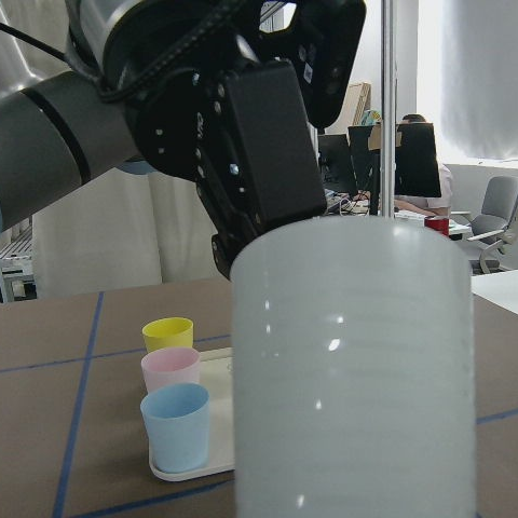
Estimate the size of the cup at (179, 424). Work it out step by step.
True size ≈ 9.6 cm
Edges: (170, 386), (190, 469)
Size in the image = √((190 − 170)² + (469 − 386)²) = 85 px
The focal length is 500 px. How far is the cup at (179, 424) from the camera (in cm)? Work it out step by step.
Distance = focal length × true size ÷ size in the image = 500 × 9.6 ÷ 85 = 56.5 cm
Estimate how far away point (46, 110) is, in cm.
32.4
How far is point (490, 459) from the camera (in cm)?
56.8
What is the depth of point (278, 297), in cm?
13.5
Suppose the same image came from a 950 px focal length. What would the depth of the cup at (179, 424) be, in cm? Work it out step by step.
Distance = focal length × true size ÷ size in the image = 950 × 9.6 ÷ 85 = 107.3 cm
